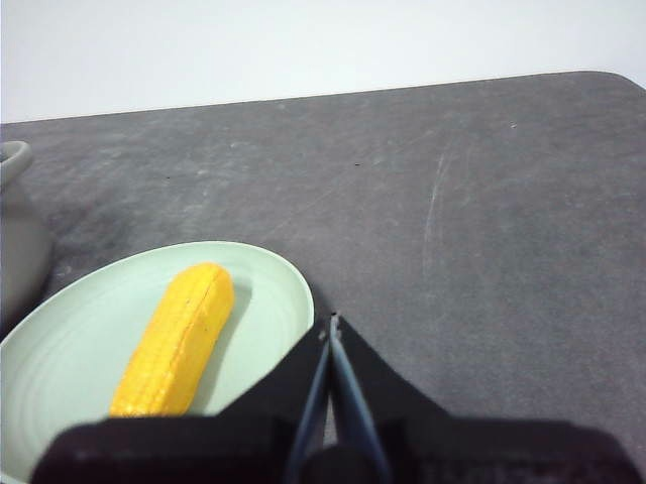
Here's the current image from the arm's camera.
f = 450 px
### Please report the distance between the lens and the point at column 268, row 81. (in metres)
0.737 metres

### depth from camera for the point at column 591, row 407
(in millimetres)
230 millimetres

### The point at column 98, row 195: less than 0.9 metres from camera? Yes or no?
Yes

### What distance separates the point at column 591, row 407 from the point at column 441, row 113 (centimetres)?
45.6 centimetres

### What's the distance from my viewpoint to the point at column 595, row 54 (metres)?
0.673 metres

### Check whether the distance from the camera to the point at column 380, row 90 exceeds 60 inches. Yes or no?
No

